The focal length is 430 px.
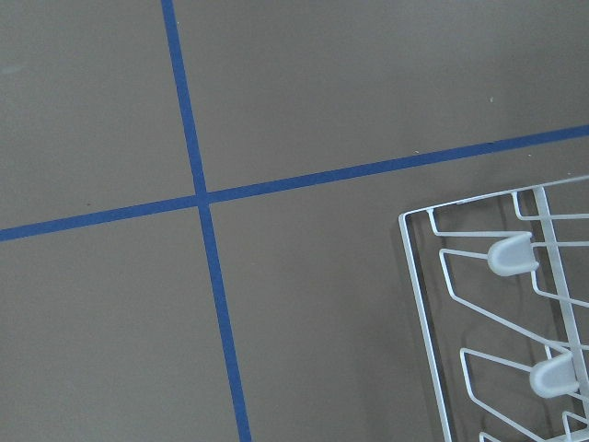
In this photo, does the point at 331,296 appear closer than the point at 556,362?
No

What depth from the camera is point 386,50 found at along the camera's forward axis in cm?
39.4

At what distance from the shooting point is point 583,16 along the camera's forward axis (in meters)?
0.405

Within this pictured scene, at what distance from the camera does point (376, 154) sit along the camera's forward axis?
38.9cm

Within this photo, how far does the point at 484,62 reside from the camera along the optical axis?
1.306ft

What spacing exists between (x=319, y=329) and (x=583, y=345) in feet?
0.776

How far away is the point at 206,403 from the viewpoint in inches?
14.59

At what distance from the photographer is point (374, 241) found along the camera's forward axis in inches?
15.15

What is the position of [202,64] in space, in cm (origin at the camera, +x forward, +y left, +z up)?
(38.5, 8.3, 14.2)

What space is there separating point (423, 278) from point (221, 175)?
20.4cm

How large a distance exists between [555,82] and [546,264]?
0.172 m

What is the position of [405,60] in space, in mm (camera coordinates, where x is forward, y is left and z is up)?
(395, -102, 150)

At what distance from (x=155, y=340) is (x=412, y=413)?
23.5 cm

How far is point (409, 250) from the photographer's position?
383mm

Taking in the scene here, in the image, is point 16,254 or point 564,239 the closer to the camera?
point 16,254

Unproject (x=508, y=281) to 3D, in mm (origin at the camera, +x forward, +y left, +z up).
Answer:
(388, -195, -53)

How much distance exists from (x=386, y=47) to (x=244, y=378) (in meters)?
0.325

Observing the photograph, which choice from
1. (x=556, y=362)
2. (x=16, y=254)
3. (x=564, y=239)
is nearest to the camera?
(x=556, y=362)

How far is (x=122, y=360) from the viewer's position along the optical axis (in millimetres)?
369

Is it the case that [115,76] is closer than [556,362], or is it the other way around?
[556,362]

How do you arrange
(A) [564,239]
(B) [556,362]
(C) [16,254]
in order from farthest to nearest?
(A) [564,239], (C) [16,254], (B) [556,362]

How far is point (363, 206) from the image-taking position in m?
0.386

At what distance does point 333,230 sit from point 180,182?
5.61 inches
